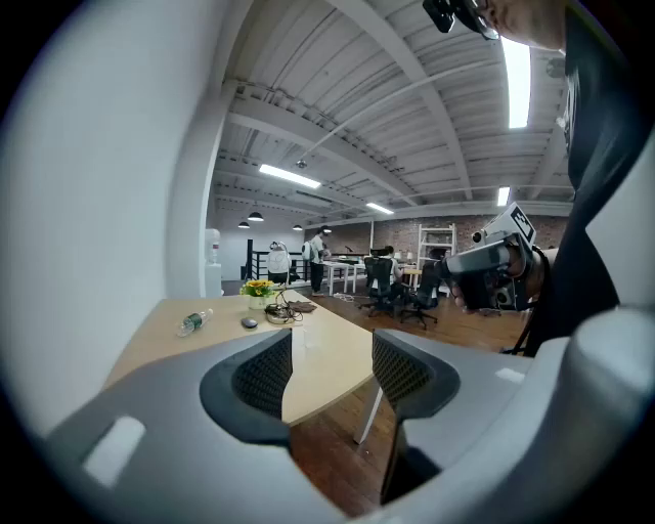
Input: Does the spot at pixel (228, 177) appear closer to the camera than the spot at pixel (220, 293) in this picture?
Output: Nope.
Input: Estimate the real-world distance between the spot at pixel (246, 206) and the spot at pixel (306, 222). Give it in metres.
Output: From the spot at pixel (246, 206) to the spot at pixel (306, 222) it is 2.3 meters.
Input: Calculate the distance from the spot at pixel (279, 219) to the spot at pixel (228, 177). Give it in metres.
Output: In the real scene, the spot at pixel (279, 219) and the spot at pixel (228, 177) are separated by 2.1 meters, point to point.
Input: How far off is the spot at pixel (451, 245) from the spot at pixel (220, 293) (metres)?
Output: Taking depth into account, the spot at pixel (220, 293) and the spot at pixel (451, 245) are 5.3 meters apart.
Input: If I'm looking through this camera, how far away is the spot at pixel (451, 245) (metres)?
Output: Along the camera's viewing axis, the spot at pixel (451, 245) is 3.6 meters out.
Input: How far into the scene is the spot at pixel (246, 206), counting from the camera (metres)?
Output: The spot at pixel (246, 206) appears at a camera distance of 5.0 meters.
